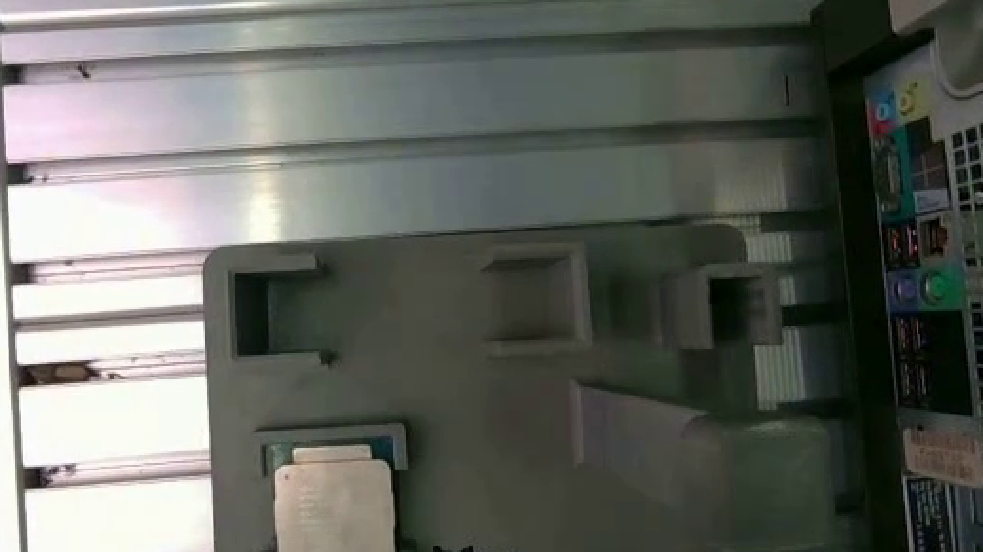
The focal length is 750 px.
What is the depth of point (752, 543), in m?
0.158
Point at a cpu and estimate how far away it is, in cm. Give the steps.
Location: (334, 516)
Endpoints: (276, 515), (393, 515)
Apparent span = 393 - 276 = 117 px
Real span ≈ 4.3 cm
Depth = focal length * real span / apparent span = 750 * 4.3 / 117 = 27.6 cm
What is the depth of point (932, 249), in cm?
26.9
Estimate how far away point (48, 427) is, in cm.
29.1
